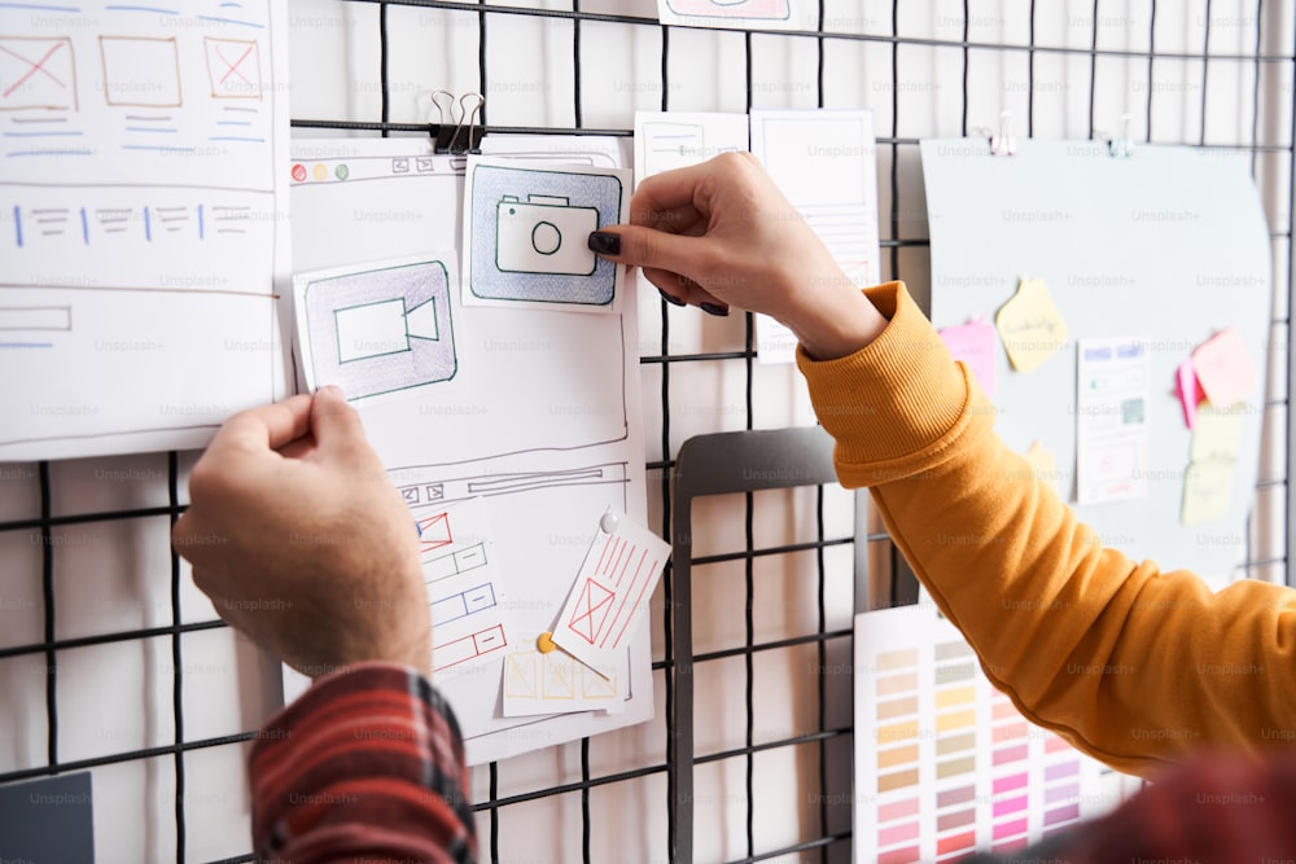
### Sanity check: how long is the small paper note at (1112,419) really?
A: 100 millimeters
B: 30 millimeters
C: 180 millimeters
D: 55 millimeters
A

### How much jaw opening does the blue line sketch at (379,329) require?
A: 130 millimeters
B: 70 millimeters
B

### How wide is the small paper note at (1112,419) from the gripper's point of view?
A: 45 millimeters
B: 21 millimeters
A

